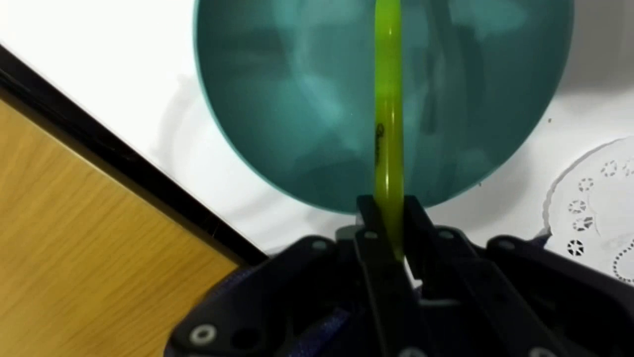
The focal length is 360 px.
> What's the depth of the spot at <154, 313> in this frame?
13.4 inches.
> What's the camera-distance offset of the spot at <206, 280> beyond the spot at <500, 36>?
4.7 inches.
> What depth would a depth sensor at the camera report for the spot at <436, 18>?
8.5 inches.
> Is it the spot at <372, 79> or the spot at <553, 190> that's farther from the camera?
The spot at <553, 190>.
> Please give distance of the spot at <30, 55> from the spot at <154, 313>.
9.1 inches.
